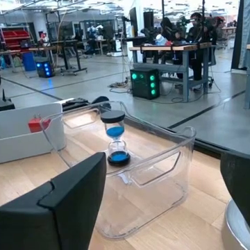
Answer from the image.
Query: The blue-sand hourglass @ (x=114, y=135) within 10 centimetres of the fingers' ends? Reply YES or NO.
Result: NO
